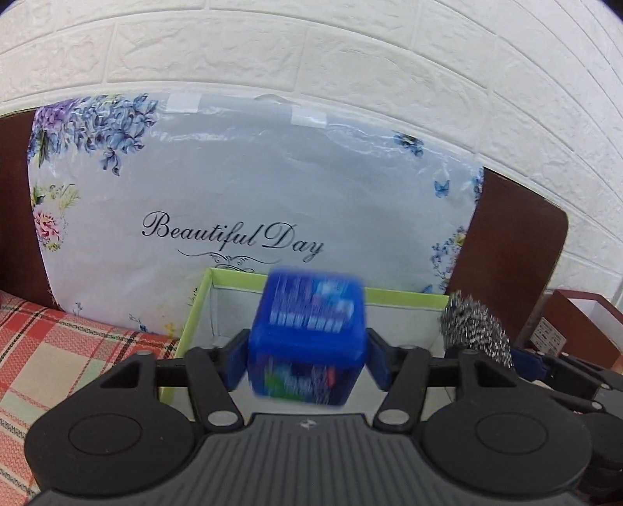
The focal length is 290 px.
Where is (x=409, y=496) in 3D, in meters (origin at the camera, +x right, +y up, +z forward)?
(0.018, -0.041, 0.036)

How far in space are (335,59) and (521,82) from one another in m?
0.229

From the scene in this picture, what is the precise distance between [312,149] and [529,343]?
488mm

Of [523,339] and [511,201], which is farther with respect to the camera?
[523,339]

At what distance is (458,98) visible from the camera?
232 mm

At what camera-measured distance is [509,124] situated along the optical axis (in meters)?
0.245

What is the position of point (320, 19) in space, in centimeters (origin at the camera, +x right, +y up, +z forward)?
(1.2, 21.9, 19.1)

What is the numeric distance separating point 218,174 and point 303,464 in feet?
0.745

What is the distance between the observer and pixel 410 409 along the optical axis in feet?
0.205

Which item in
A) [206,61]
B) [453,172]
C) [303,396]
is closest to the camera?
[303,396]

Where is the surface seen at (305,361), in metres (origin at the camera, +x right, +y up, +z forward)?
(-0.001, -0.041, 0.115)

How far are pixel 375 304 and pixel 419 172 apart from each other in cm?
14.1

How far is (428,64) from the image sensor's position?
21.5 cm

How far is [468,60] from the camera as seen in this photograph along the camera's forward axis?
211mm

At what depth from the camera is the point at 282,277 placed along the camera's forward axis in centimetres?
13.6

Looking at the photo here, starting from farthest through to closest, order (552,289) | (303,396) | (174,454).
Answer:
1. (552,289)
2. (303,396)
3. (174,454)

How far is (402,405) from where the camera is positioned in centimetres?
6.5

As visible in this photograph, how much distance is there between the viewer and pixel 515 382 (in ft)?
0.222

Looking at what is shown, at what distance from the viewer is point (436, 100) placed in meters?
0.233

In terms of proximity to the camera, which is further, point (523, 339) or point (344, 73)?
point (523, 339)

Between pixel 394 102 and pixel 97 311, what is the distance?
402mm

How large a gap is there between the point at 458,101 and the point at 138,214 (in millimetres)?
336
